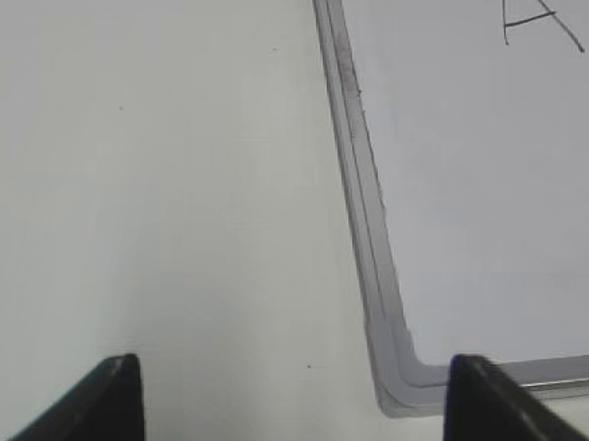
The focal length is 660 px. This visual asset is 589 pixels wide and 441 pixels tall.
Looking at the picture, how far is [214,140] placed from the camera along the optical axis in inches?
17.45

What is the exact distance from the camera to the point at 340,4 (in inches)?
19.66

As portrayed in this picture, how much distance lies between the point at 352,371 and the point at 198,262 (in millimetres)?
112

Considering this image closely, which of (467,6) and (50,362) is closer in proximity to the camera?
(50,362)

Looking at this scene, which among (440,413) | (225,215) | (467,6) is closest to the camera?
(440,413)

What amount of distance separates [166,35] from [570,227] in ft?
1.033

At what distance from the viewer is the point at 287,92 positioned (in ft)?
1.516

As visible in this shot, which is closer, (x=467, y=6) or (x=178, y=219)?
(x=178, y=219)

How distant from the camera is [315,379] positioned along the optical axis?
35.1cm

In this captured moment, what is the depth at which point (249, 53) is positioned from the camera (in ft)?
1.593

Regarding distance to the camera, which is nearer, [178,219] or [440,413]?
[440,413]

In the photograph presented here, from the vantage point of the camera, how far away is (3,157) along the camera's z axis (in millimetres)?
447

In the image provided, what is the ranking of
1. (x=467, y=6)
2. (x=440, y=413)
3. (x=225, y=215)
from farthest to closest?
(x=467, y=6)
(x=225, y=215)
(x=440, y=413)

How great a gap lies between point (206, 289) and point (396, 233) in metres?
0.116

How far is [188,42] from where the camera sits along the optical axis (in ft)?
1.628

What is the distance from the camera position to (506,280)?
0.371m

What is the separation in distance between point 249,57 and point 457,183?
18.0 centimetres

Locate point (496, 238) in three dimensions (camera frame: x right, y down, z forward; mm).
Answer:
(116, 10, 386)

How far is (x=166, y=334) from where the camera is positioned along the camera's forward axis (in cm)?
37.0

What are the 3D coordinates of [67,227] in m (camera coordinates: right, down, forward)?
(-0.143, 0.005, 0.413)

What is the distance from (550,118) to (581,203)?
65 millimetres

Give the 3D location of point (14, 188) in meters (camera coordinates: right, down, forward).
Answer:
(-0.185, -0.021, 0.432)

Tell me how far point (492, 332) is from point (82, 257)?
0.793 ft
